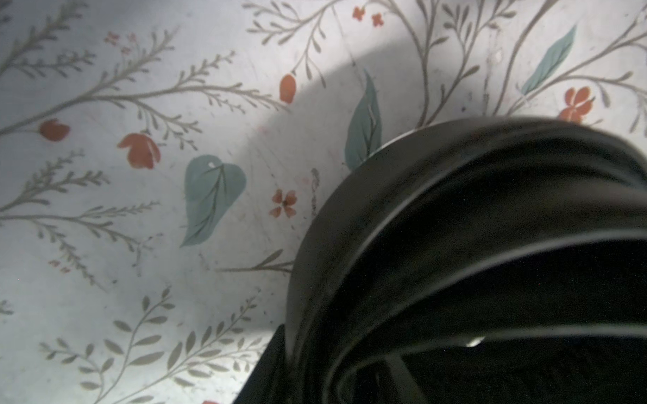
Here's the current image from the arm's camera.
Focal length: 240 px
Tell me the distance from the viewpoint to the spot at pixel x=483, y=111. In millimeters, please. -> 91 millimeters
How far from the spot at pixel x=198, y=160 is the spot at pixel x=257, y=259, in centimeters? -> 4.0 centimeters
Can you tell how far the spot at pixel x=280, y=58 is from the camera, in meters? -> 0.078 meters
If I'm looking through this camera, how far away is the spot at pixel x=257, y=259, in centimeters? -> 9.3 centimeters
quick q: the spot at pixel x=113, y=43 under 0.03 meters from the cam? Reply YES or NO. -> NO
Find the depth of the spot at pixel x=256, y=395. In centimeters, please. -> 6.3 centimeters
